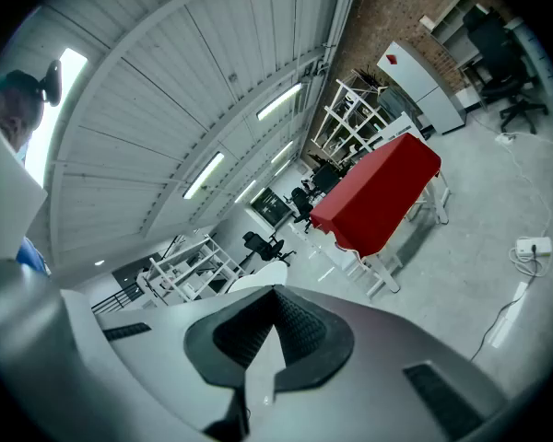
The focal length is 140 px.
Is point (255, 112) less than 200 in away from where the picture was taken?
yes
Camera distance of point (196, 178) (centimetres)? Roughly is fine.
roughly 233 cm
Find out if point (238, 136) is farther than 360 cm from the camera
no
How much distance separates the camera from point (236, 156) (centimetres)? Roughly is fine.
roughly 349 cm
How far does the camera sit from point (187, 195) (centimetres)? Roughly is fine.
roughly 246 cm
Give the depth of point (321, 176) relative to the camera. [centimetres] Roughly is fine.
roughly 263 cm
